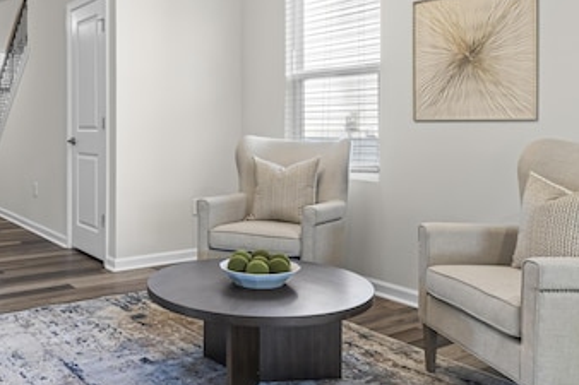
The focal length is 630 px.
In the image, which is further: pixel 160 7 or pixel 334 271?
pixel 160 7

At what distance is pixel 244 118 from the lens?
4.99 meters

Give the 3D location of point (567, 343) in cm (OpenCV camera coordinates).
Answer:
(86, 46, 220)

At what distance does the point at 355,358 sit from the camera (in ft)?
9.72

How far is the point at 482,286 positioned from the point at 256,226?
1507 mm

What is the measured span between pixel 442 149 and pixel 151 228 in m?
2.13

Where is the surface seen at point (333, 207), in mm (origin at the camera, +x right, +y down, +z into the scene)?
(230, 80, 3616)

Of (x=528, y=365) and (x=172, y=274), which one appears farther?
(x=172, y=274)

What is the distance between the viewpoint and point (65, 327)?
315 centimetres

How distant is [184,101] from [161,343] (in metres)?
2.18

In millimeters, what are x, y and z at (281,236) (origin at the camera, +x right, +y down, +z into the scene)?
(-52, 238, 3502)

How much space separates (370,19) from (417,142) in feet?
2.82

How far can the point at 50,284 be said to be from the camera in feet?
13.0

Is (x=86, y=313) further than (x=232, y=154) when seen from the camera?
No

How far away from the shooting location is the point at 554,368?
7.21 feet

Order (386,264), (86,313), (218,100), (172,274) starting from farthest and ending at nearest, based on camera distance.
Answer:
(218,100)
(386,264)
(86,313)
(172,274)

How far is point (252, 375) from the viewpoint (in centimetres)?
251

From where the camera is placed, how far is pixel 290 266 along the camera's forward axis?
254cm

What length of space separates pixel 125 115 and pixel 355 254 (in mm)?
1830

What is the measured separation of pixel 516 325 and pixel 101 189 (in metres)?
3.15

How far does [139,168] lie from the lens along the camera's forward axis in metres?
4.48

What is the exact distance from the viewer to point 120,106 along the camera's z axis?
433 centimetres

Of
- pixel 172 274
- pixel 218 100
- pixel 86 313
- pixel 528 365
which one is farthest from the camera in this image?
pixel 218 100
